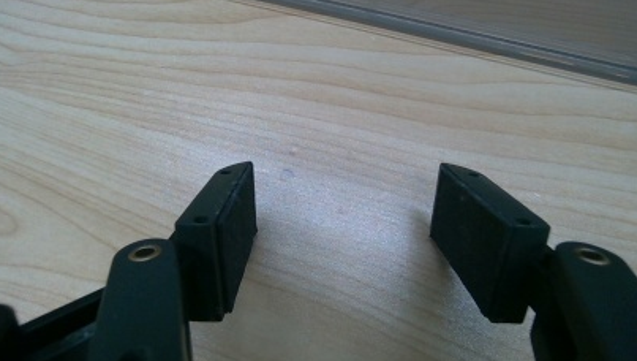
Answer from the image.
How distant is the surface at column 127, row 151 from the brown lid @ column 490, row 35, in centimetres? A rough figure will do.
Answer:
16 centimetres
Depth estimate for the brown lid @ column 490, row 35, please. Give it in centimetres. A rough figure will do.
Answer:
16 centimetres
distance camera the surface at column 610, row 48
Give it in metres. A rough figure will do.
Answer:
0.15 metres
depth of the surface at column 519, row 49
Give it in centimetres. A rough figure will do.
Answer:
15 centimetres
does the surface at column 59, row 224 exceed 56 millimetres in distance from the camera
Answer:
yep
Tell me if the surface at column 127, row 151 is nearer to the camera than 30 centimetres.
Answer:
yep
